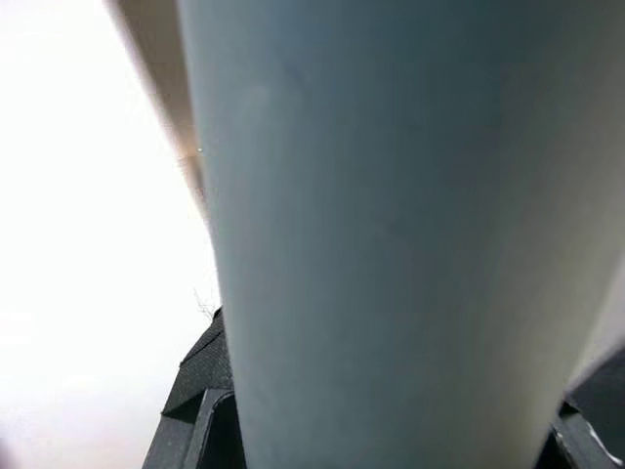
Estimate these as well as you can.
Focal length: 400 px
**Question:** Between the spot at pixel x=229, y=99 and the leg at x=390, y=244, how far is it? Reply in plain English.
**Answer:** The distance is about 2.4 centimetres.

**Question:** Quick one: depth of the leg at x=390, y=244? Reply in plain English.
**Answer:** Approximately 4.3 centimetres.

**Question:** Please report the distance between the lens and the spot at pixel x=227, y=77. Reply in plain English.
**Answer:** Roughly 4.4 centimetres from the viewpoint.

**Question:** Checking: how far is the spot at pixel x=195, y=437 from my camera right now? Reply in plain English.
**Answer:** That's 6.1 centimetres.

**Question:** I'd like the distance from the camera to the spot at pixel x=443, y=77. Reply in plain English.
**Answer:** Estimated at 3.6 centimetres.

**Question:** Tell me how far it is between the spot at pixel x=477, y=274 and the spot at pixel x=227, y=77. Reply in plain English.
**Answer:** Just about 3.6 centimetres.

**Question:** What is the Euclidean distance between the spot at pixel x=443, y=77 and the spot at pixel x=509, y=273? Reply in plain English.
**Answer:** Looks like 2.3 centimetres.

